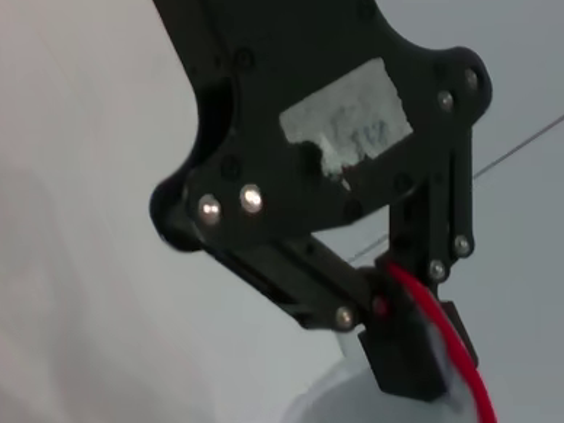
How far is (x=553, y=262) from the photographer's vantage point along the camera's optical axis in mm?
599

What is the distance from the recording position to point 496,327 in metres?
0.592

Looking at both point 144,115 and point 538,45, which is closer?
point 144,115

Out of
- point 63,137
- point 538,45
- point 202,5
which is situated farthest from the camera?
point 538,45

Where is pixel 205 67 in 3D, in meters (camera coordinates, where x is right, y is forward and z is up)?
(-0.017, 0.200, 0.033)

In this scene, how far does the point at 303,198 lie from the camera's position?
20.4 cm

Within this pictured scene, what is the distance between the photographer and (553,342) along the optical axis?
56.7cm

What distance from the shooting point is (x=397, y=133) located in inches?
8.30

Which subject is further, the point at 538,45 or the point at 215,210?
the point at 538,45

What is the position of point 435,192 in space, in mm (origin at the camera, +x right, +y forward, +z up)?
(39, 222, 5)

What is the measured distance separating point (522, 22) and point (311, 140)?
591 mm

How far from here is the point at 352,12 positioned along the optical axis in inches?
7.99

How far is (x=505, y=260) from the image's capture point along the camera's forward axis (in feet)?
2.028

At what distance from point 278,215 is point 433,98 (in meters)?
0.050

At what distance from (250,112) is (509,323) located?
436 mm

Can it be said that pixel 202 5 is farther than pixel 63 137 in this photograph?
No

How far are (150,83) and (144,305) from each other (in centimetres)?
17.0

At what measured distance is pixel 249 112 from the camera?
0.196m

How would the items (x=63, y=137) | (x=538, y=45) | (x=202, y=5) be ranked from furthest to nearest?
(x=538, y=45)
(x=63, y=137)
(x=202, y=5)

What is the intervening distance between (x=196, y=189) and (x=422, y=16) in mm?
656

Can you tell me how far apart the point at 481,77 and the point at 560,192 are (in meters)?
0.433

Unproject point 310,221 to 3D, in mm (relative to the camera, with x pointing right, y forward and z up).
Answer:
(7, 205, -2)

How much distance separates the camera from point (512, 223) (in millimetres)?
634
